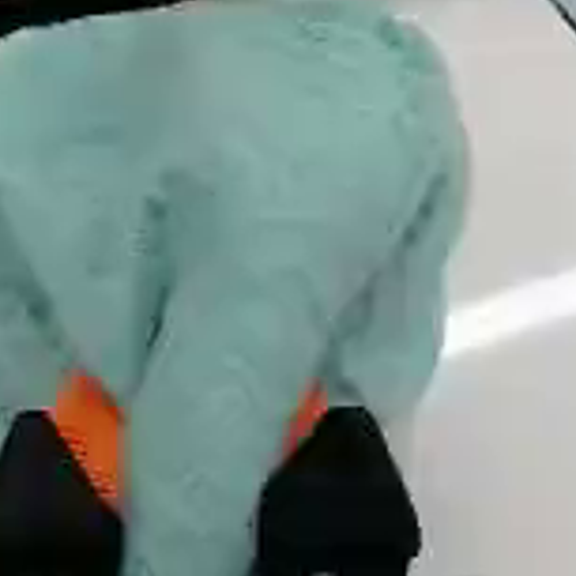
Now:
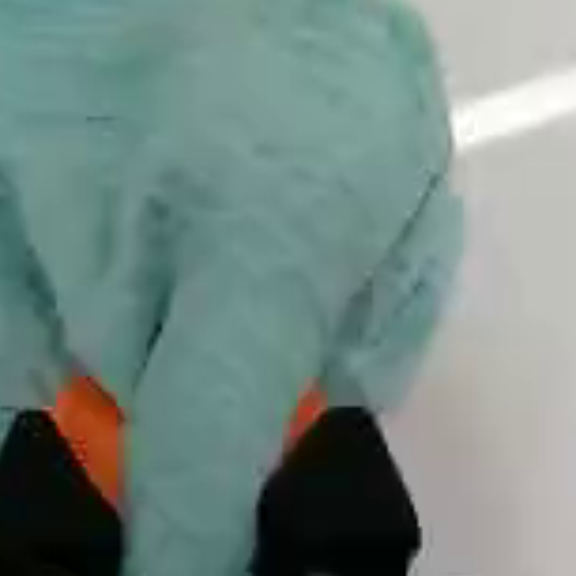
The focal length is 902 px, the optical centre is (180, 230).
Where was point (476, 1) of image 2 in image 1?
out of view
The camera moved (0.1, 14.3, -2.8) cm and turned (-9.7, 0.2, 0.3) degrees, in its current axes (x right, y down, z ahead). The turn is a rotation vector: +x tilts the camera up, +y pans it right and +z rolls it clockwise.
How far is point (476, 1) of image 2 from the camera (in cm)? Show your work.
Match in image 1: out of view, so can't triangulate
Estimated depth: about 27.5 cm
